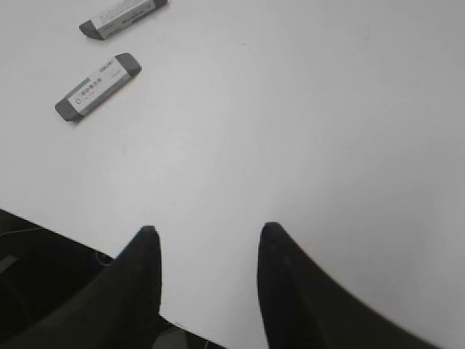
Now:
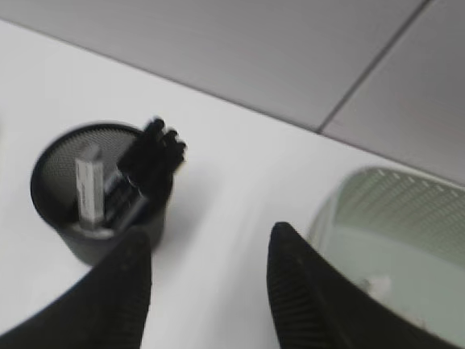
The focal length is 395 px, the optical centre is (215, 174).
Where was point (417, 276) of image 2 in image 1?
out of view
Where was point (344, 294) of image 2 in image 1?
on the gripper
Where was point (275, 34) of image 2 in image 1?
out of view
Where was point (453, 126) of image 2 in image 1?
out of view
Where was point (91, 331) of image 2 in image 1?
on the gripper
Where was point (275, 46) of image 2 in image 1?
out of view
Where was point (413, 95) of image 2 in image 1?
out of view
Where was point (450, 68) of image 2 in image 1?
out of view
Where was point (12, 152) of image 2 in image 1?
out of view
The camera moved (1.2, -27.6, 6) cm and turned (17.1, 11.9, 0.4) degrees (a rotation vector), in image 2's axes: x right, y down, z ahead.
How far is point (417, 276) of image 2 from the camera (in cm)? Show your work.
In image 1: out of view, so can't triangulate
Depth by eye ≈ 33.6 cm
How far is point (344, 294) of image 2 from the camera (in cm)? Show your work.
In image 1: it moves with the camera, so can't triangulate
Depth by eye ≈ 8.2 cm
